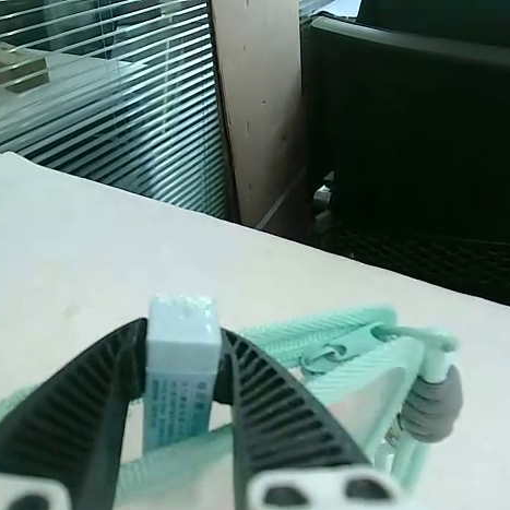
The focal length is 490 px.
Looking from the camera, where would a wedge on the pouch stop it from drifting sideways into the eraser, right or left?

left

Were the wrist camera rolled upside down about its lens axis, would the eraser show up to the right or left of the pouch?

right

